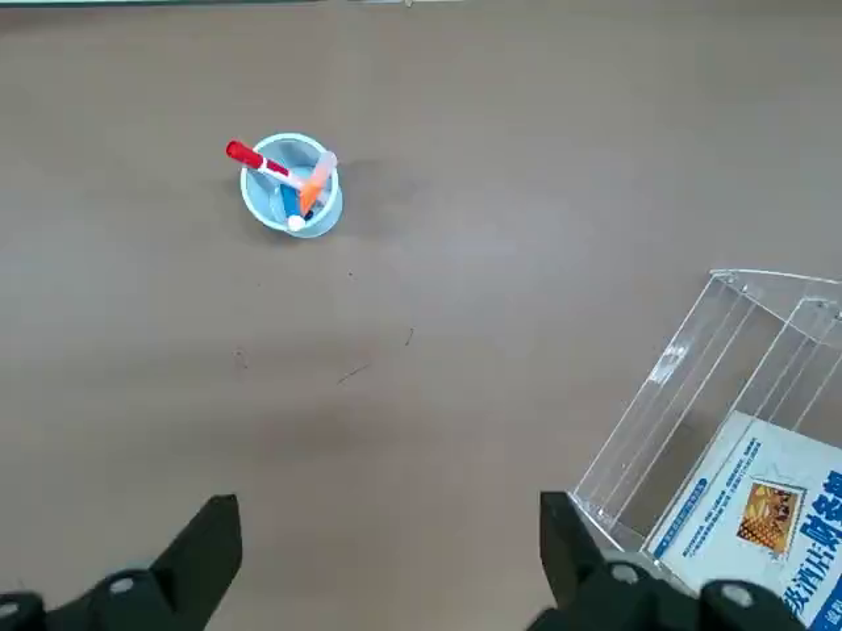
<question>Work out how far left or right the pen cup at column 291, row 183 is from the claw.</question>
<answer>0.121 meters left</answer>
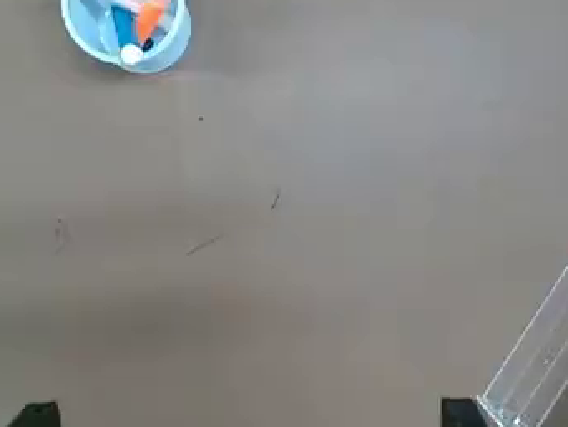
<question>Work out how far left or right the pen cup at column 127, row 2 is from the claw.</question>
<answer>0.120 meters left</answer>
